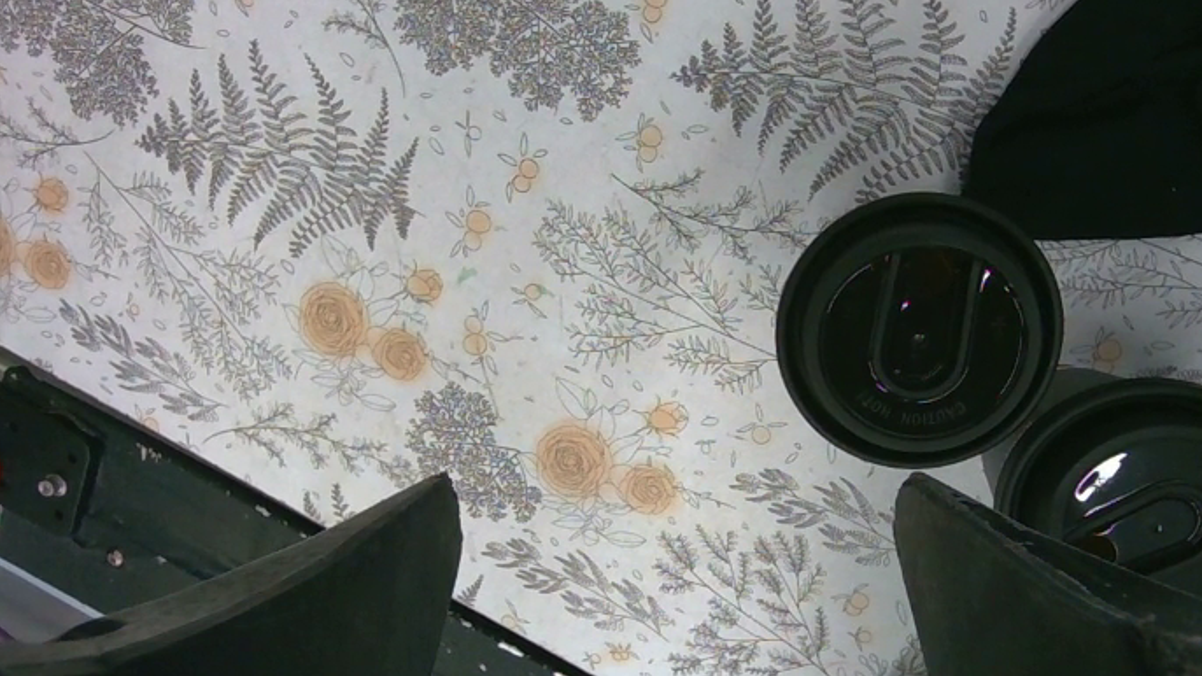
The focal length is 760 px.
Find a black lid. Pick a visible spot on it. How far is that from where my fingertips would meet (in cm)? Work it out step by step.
Where the fingertips would meet: pixel (675, 487), depth ~ 14.9 cm
Black lid: pixel (917, 314), depth ~ 23.2 cm
Ahead = object depth - fingertip depth = 23.2 - 14.9 = 8.3 cm
Right of the fingertips ~ 7.3 cm
Down from the fingertips ~ -4.3 cm
Straight-line distance = sqrt(ahead**2 + right**2 + down**2) = sqrt(8.3**2 + 7.3**2 + (-4.3)**2) = 11.9 cm
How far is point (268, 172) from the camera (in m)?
0.385
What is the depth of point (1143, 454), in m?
0.228
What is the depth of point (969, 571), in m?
0.110
